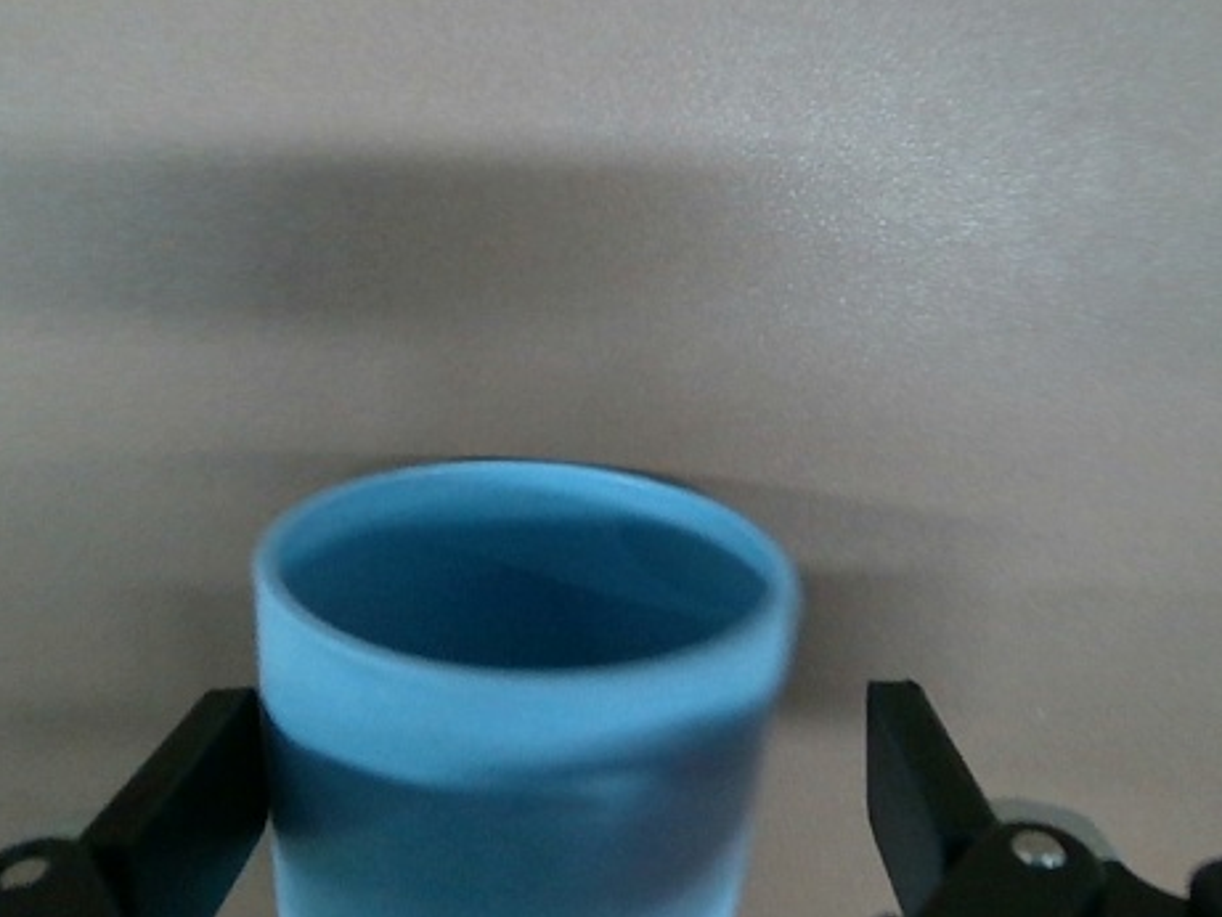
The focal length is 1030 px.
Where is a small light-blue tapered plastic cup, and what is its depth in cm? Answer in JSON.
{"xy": [571, 783], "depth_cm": 12.6}
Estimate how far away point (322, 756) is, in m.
0.131
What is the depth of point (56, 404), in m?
0.193
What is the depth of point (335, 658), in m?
0.127
